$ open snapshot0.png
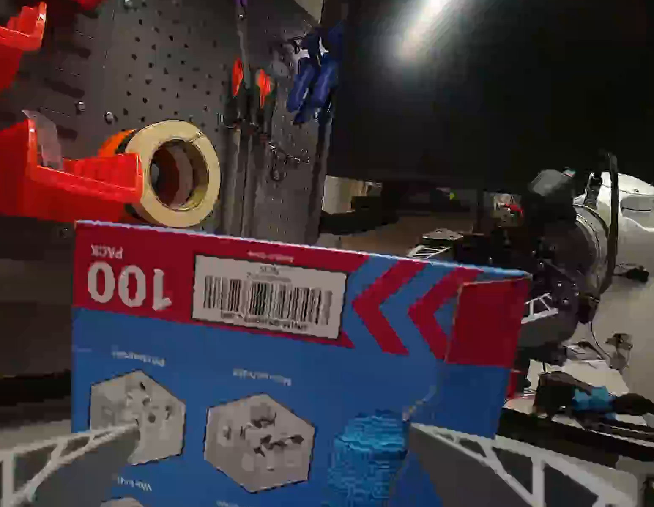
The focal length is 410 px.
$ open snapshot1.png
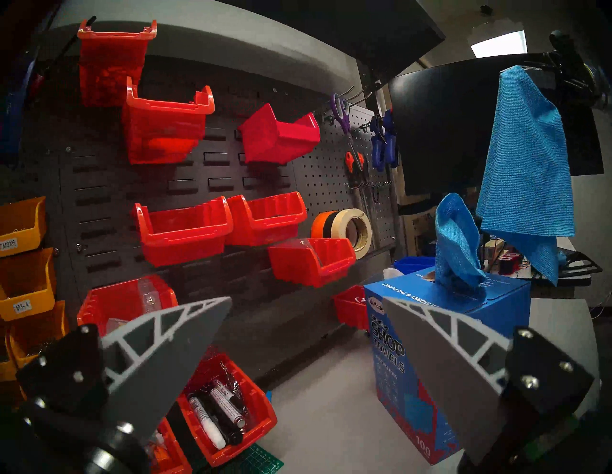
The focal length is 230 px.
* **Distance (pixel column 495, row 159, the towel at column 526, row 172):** 4.2 centimeters
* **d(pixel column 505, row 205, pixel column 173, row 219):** 46.8 centimeters
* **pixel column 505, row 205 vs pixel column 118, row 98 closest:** pixel column 505, row 205
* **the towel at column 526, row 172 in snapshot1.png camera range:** 20.5 centimeters
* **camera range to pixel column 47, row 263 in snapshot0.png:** 43.6 centimeters
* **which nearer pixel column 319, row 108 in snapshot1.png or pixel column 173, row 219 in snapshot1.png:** pixel column 173, row 219 in snapshot1.png
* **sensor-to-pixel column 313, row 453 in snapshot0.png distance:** 15.6 centimeters
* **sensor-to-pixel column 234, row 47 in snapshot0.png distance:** 65.7 centimeters
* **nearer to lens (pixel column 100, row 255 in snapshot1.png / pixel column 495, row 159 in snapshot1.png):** pixel column 495, row 159 in snapshot1.png
